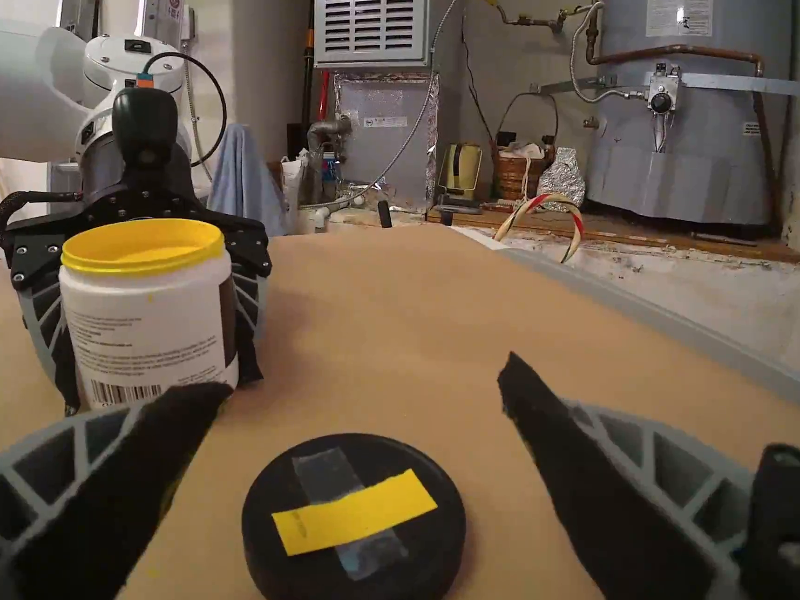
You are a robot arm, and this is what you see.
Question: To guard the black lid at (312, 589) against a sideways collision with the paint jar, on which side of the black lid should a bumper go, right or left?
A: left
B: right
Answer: A

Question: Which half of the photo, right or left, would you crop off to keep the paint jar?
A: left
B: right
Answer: B

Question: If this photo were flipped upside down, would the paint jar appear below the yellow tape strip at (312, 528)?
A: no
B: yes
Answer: B

